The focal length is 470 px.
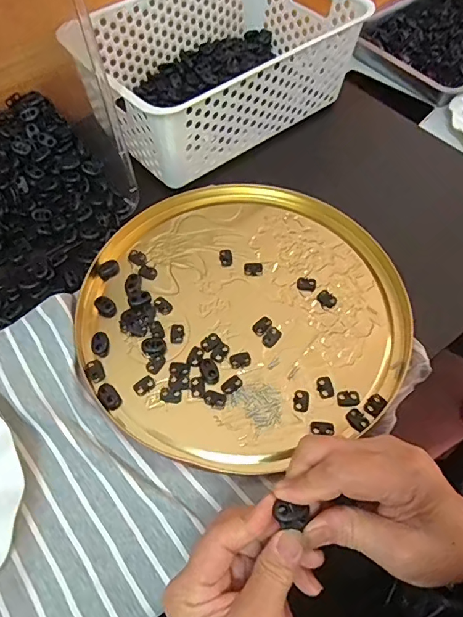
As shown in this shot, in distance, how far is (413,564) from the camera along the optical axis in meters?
0.254

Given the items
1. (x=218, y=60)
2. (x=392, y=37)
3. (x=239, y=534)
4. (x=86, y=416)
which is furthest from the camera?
(x=392, y=37)

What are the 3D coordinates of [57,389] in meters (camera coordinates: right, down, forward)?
(-0.151, 0.070, 0.394)

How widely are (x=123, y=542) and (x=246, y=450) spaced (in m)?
0.113

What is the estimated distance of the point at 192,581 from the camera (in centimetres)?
26.3

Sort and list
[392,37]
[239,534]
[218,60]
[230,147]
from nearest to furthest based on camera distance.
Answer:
1. [239,534]
2. [230,147]
3. [218,60]
4. [392,37]

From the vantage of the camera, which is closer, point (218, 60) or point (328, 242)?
point (328, 242)

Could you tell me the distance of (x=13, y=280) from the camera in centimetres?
44.5

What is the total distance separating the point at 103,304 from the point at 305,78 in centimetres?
34.6

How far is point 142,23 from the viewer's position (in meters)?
0.565

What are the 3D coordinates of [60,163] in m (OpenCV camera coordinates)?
(-0.183, -0.154, 0.488)

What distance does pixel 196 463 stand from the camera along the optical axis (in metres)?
0.364

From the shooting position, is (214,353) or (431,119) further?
(431,119)

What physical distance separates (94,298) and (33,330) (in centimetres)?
6.2

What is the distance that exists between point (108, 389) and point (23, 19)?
40.1cm

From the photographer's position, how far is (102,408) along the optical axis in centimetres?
38.3

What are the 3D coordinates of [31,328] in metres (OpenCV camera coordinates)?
(-0.183, 0.019, 0.418)

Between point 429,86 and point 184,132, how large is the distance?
20.04 inches

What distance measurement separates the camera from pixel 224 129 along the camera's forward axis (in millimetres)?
505

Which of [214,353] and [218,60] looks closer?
[214,353]

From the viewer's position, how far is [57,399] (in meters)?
0.388

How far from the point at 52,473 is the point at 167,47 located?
53.3 cm

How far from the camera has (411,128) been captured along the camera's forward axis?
600 millimetres
